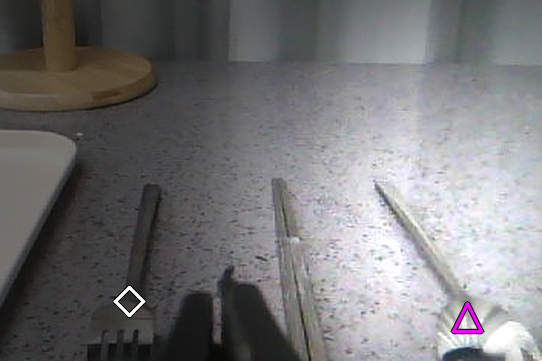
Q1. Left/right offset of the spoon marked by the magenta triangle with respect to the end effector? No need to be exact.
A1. 0.10 m right

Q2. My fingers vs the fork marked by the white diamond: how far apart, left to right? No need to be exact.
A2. 0.04 m left

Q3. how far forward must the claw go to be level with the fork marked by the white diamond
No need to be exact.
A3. approx. 0.16 m

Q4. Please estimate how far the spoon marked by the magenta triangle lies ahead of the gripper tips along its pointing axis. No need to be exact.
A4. approx. 0.16 m

